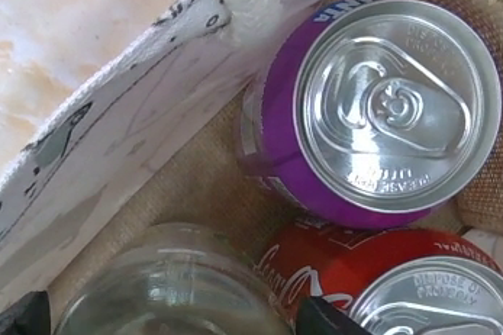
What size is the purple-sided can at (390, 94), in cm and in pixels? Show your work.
Actual size: about 6.1 cm
Endpoints: (303, 208), (452, 14)
Apparent size = sqrt((452 - 303)^2 + (208 - 14)^2) = 245 px
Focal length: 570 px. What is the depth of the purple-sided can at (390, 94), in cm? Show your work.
Distance from the camera = focal length * actual size / apparent size = 570 * 6.1 / 245 = 14.2 cm
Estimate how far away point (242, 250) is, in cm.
25.8
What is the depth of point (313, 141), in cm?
14.6
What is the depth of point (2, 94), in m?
0.252
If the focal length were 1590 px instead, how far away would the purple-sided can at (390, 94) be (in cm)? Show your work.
Distance from the camera = focal length * actual size / apparent size = 1590 * 6.1 / 245 = 39.6 cm
